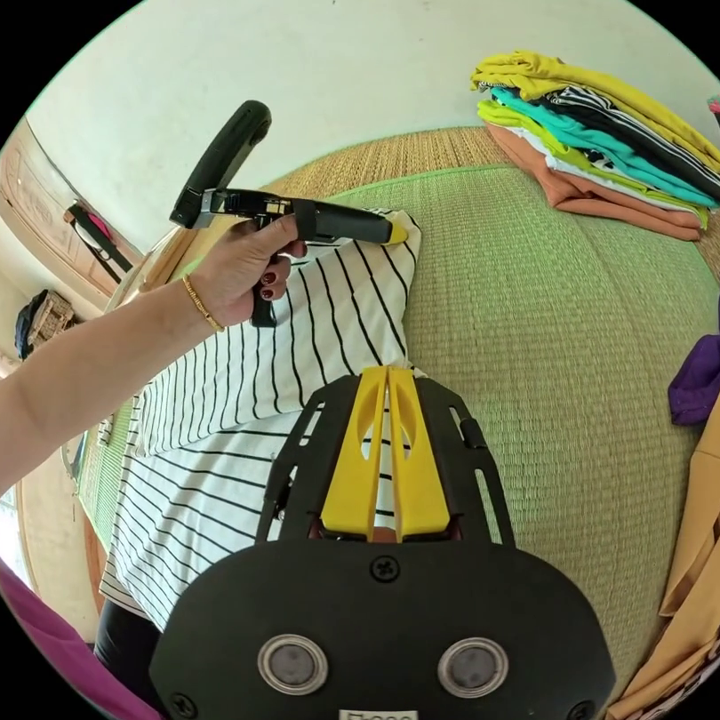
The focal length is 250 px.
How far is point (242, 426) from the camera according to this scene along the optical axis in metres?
0.221

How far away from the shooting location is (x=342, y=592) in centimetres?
3.7

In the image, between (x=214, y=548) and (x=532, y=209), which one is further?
(x=532, y=209)

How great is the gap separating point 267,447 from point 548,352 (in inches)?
9.40

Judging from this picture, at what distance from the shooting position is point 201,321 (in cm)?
19.3

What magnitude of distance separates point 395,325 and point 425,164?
0.340m

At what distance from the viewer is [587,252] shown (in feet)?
0.544

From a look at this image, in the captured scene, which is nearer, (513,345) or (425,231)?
(513,345)

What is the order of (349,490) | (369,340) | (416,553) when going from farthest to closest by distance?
(369,340) > (349,490) > (416,553)

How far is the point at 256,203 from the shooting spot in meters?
0.177

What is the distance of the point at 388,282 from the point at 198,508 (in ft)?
0.982

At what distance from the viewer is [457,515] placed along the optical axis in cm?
5.6

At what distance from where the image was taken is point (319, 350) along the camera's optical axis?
0.221m

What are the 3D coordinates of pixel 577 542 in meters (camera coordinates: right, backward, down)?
(0.131, -0.088, 0.110)

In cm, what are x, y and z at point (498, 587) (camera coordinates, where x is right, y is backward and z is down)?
(2.8, -3.4, 4.8)

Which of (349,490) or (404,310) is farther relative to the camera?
(404,310)

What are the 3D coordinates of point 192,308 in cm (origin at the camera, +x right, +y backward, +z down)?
(-14.3, -18.4, -4.4)

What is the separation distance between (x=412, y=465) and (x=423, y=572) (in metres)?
0.034

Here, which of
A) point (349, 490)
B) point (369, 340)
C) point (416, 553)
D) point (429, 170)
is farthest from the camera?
point (429, 170)

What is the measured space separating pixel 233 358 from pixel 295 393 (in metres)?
0.112

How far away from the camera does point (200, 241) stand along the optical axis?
0.613 m

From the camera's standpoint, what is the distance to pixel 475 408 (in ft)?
0.516

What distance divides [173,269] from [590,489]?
930 millimetres
